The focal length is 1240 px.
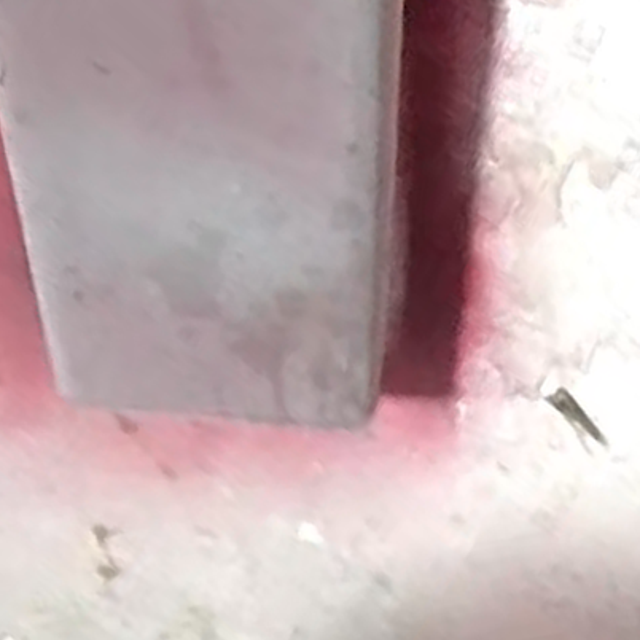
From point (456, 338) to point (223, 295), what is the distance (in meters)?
0.20

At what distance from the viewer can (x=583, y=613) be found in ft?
2.84

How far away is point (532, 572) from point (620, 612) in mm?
70

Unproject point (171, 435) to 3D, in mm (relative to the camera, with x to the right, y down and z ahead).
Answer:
(-96, 74, 799)

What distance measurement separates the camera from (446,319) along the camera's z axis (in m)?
0.71

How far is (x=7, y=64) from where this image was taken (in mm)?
505

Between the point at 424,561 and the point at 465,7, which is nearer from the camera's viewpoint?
the point at 465,7

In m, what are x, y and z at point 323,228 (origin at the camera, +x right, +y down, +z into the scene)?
(0.002, -0.040, 0.544)

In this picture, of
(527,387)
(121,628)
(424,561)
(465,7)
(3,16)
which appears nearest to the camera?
(3,16)

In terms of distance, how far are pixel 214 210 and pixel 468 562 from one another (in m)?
0.40

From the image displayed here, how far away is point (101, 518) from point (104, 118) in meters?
0.43

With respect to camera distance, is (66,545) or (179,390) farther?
(66,545)

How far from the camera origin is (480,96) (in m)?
0.62

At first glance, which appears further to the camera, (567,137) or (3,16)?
(567,137)

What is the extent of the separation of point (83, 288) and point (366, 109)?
6.47 inches

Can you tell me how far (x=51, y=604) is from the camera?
37.87 inches

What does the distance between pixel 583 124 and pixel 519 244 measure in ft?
0.27

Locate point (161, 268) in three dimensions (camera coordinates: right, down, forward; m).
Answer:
(-0.071, -0.023, 0.557)

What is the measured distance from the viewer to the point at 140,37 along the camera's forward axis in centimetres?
48.7

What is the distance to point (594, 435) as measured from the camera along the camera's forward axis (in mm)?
756

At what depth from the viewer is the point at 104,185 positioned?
0.54 metres

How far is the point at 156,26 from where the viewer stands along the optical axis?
48.4cm

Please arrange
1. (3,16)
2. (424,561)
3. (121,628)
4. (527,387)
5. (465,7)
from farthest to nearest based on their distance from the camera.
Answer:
(121,628), (424,561), (527,387), (465,7), (3,16)
